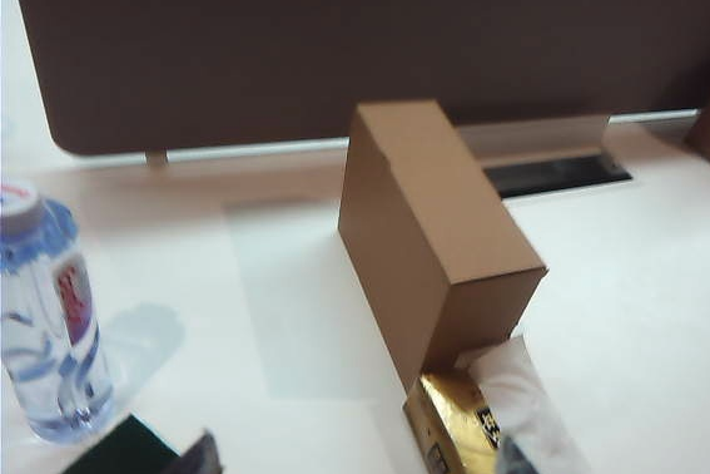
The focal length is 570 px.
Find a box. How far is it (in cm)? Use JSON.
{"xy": [433, 238], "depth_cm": 45.4}
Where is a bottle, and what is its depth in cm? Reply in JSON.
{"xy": [48, 315], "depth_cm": 35.2}
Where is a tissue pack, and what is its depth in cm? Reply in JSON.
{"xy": [470, 439], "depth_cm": 46.2}
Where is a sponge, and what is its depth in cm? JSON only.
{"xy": [119, 470], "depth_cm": 41.9}
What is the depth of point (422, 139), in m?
0.55
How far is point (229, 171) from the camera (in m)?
0.72
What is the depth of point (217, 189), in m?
0.69
